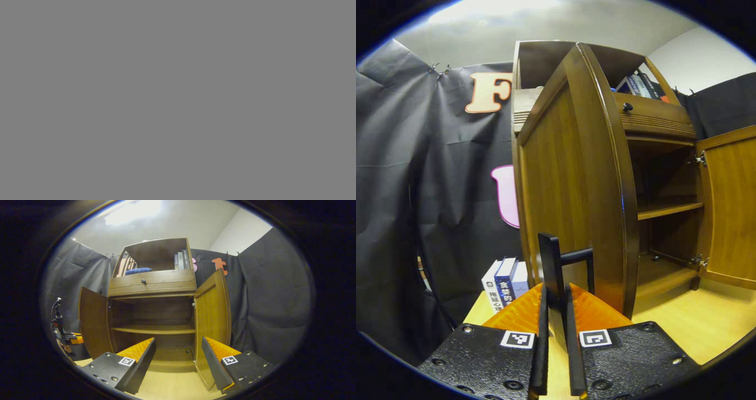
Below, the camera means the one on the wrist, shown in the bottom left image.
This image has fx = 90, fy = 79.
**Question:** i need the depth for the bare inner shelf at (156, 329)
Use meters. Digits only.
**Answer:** 0.515

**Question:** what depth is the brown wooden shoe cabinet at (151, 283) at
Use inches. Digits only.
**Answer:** 18.2

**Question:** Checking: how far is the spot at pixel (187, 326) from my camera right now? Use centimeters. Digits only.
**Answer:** 57.8

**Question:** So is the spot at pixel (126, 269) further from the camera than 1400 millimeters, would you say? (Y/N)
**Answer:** N.

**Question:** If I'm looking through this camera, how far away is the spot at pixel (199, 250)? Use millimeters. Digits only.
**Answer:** 960

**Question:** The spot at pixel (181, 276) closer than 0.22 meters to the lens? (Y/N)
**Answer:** N.

